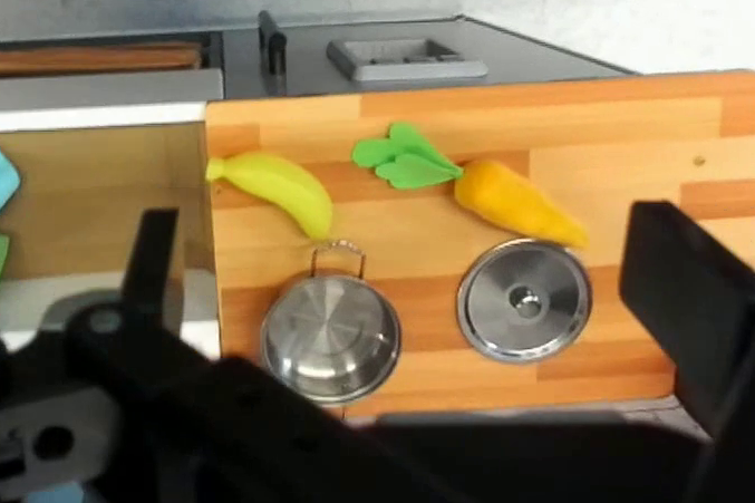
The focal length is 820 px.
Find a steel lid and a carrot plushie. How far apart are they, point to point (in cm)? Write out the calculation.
Steel lid: at (523, 322), depth ≈ 59.8 cm
Carrot plushie: at (513, 197), depth ≈ 54.9 cm
Difference in the image plane ≈ 9.7 cm
Depth difference = 59.8 − 54.9 = 4.9 cm
Distance = √(difference in the image plane² + depth difference²) = √(9.7² + 4.9²) = 10.9 cm
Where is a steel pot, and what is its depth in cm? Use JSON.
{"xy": [332, 339], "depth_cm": 59.4}
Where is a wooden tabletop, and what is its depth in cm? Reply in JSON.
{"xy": [625, 126], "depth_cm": 56.7}
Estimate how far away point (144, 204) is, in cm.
66.8
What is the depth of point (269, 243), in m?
0.580
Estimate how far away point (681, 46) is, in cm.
115.3
